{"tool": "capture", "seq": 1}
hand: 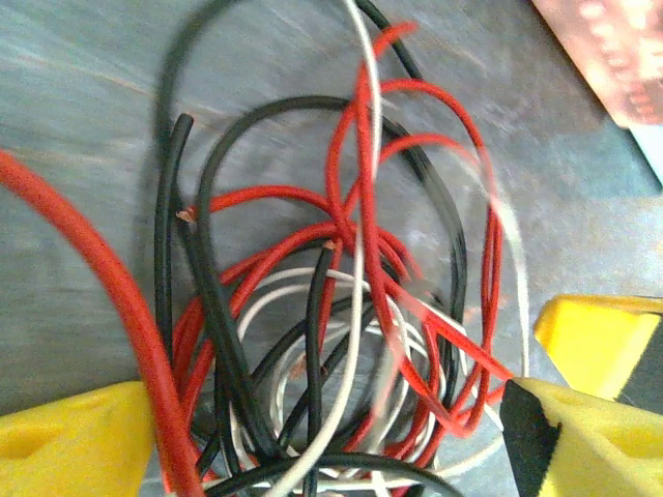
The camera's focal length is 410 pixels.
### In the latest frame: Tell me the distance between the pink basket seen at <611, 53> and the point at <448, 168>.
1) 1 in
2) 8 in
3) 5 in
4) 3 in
3) 5 in

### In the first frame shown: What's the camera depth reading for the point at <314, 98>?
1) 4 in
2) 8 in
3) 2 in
1) 4 in

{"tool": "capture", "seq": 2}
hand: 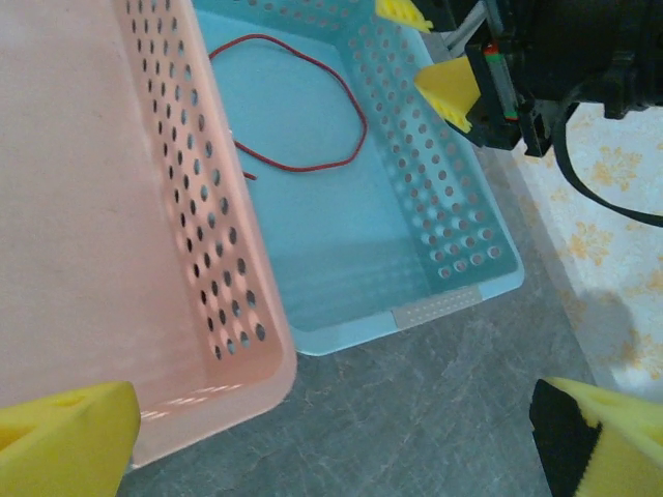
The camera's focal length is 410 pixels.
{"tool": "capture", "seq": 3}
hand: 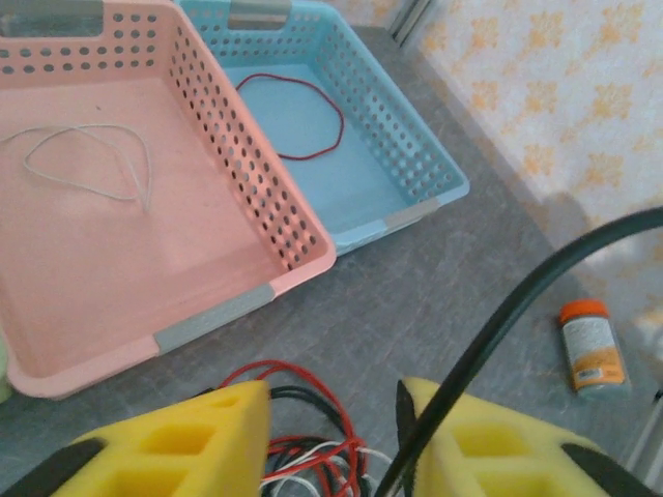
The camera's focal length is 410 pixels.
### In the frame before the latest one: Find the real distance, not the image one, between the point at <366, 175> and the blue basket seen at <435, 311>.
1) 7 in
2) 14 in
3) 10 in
1) 7 in

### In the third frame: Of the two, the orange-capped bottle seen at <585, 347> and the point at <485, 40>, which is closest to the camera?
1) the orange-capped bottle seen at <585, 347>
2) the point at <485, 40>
1) the orange-capped bottle seen at <585, 347>

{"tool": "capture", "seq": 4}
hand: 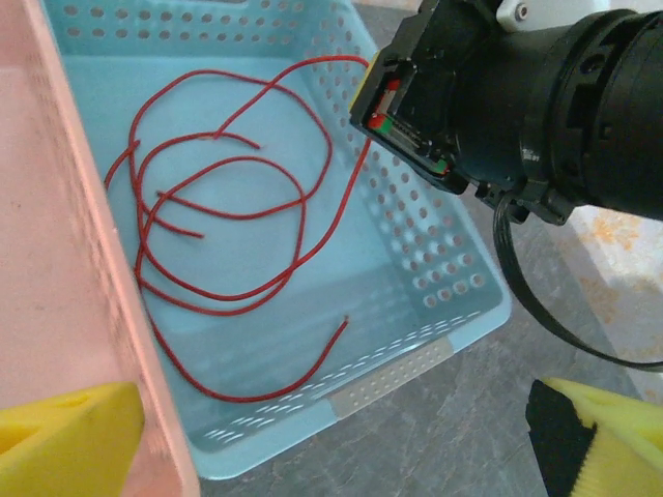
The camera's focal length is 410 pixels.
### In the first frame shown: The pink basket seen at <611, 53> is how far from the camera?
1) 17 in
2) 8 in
2) 8 in

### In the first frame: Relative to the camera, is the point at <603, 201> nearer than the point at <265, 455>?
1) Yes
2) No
2) No

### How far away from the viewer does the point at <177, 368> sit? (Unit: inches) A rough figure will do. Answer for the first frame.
4 in.

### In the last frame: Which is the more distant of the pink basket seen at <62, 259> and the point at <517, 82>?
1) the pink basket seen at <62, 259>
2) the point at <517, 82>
1) the pink basket seen at <62, 259>

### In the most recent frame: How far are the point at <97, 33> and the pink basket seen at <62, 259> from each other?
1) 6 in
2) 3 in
1) 6 in

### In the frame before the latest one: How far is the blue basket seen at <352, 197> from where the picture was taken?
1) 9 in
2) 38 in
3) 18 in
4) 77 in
3) 18 in

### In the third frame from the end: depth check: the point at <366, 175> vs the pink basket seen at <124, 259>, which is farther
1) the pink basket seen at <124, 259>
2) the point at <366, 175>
2) the point at <366, 175>

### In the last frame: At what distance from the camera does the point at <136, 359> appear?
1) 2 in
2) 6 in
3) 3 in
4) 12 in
2) 6 in

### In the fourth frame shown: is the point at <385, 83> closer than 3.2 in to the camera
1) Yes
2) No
2) No

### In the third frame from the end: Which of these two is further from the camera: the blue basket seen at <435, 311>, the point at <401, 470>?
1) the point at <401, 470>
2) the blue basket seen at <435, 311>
1) the point at <401, 470>

